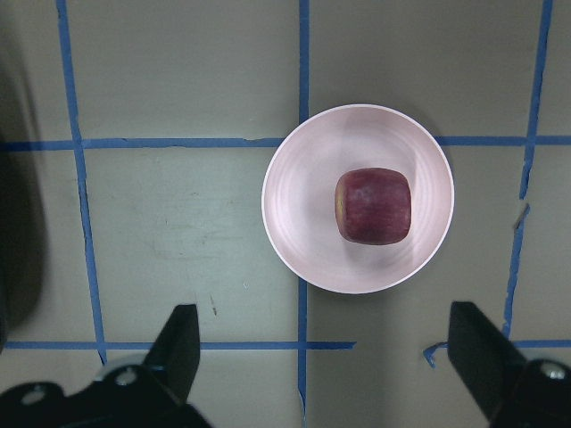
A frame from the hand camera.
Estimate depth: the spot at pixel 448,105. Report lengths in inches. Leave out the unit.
17.0
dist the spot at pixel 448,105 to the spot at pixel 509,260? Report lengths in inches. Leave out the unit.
7.5
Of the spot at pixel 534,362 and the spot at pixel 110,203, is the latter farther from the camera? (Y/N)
Y.
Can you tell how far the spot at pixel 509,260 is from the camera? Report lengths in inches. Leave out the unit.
18.5
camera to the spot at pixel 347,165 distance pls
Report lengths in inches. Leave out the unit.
17.3
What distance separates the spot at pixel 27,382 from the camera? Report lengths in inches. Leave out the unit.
19.9
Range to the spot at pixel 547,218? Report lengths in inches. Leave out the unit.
18.1
